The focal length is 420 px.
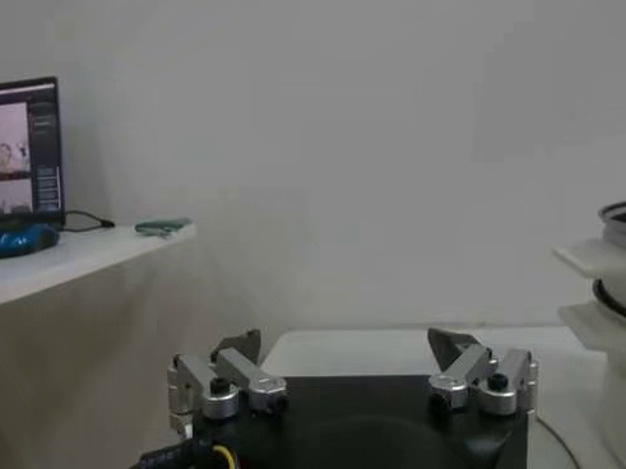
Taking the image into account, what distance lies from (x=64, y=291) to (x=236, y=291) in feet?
1.192

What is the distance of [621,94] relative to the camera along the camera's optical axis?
0.580m

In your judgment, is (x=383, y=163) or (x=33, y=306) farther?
(x=33, y=306)

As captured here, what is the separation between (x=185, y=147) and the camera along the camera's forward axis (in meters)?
0.734

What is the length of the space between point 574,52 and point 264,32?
1.519 feet

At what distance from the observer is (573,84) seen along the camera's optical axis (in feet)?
1.939

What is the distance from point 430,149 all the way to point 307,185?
0.671ft

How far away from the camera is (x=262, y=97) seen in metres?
0.691

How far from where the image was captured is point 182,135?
73.1 centimetres

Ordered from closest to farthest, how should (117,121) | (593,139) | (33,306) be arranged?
(593,139) < (117,121) < (33,306)

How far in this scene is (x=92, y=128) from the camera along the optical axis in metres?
0.764

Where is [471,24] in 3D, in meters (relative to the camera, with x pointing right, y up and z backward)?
(0.232, 0.307, -0.607)

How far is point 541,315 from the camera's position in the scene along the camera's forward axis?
26.02 inches

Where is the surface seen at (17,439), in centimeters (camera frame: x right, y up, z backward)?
(-65.5, -45.3, -93.1)

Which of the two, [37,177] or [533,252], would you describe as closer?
[533,252]

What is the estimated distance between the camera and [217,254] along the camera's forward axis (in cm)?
75.8

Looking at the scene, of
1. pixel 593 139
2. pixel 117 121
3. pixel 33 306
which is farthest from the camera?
pixel 33 306

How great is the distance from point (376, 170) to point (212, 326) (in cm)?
41.7

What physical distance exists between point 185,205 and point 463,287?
499 mm

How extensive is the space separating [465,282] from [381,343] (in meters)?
0.171

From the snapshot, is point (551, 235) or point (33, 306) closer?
point (551, 235)

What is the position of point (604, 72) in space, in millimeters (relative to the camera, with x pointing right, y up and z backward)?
(414, 230, -579)

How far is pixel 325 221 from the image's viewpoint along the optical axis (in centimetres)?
70.6
